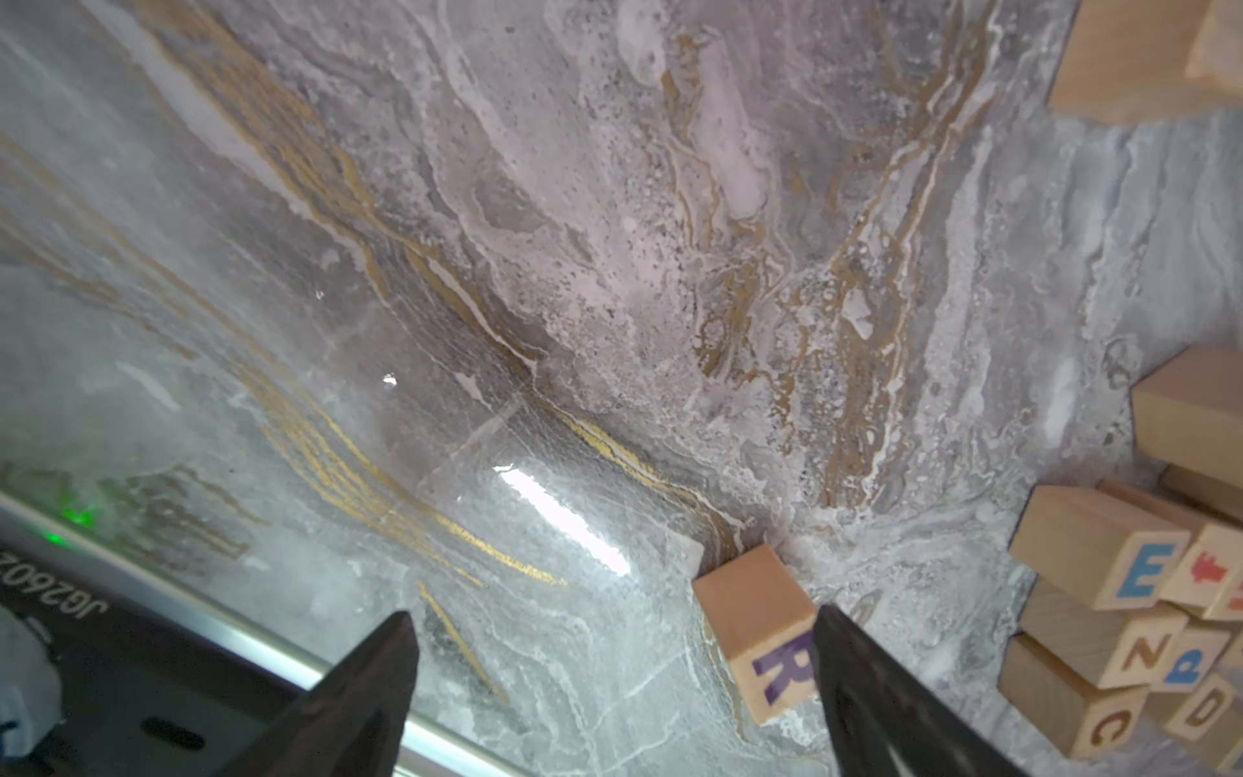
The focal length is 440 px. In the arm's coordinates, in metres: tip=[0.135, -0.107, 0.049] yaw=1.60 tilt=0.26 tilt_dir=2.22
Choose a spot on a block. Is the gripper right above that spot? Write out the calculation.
Block: at (1107, 551)
Going straight down, the gripper lands at: (588, 515)
Offset right in the image ≈ 0.171 m
Offset up in the image ≈ -0.020 m
Image right, in the arm's axes = (cos(yaw), sin(yaw)) = (cos(1.60), sin(1.60)) = (-0.029, 1.000)
Image up, in the arm's axes = (-sin(yaw), cos(yaw)) = (-1.000, -0.029)
Move = offset right · image right + offset up · image up = 0.171 · (-0.029, 1.000) + (-0.020) · (-1.000, -0.029) = (0.015, 0.172) m
Target = tip + move = (0.135, -0.107) + (0.015, 0.172) = (0.150, 0.065) m
Distance to move = √(0.015² + 0.172²) = 0.173 m
Lined up (within 0.02 m)? 0.173 ≥ 0.02, so no
